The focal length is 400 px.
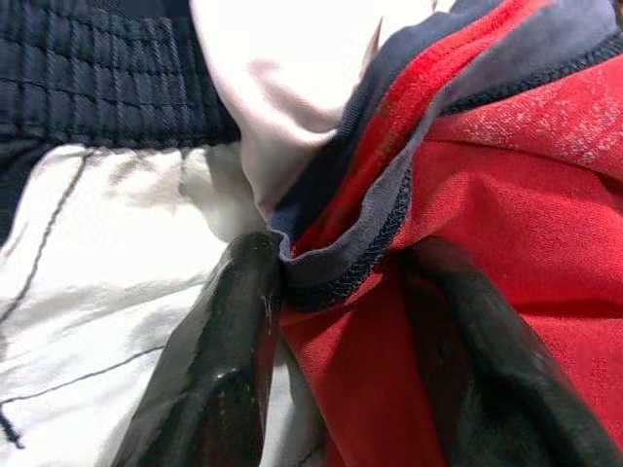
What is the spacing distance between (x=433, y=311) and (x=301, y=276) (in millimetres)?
28

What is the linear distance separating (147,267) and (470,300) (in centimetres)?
6.7

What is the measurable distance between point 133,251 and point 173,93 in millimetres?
37

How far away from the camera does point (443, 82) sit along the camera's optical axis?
0.078m

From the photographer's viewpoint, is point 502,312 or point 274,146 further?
point 274,146

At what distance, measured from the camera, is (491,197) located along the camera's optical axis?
0.092 metres

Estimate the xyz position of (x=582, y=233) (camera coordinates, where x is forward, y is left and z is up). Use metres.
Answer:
(0.092, -0.063, 0.000)

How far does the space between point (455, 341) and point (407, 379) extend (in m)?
0.025

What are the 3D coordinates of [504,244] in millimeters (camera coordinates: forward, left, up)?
(93, -45, -3)

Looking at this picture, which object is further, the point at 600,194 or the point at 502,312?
the point at 600,194

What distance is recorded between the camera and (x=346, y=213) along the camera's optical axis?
88 millimetres

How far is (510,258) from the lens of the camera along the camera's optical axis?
0.094m

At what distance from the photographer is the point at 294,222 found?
0.095m

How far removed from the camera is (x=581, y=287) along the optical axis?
3.74 inches

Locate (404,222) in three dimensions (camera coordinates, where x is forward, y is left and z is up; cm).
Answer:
(8.6, -2.0, 0.2)

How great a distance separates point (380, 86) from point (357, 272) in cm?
4.0

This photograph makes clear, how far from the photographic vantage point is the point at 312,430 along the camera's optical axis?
0.106m

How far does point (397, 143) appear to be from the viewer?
8.1 cm

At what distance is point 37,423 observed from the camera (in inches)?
2.79

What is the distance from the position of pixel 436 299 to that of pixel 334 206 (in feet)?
0.099
